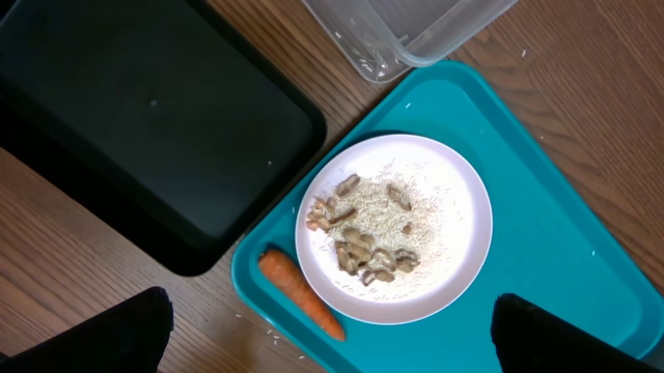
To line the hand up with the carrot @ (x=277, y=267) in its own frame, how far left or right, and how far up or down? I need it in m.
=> 0.049 metres left; 0.125 metres down.
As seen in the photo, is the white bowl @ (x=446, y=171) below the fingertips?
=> No.
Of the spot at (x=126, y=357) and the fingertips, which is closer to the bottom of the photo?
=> The spot at (x=126, y=357).
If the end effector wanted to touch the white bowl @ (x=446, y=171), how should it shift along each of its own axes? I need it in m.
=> 0.108 metres right; 0.054 metres down; 0.223 metres forward.
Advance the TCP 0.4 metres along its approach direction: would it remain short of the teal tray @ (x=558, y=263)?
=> No.
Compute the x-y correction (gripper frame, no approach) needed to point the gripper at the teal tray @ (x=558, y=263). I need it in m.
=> 0.242 metres right; 0.158 metres down.
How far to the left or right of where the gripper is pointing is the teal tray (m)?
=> 0.242 metres right.
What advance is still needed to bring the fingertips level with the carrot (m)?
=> 0.169 metres.
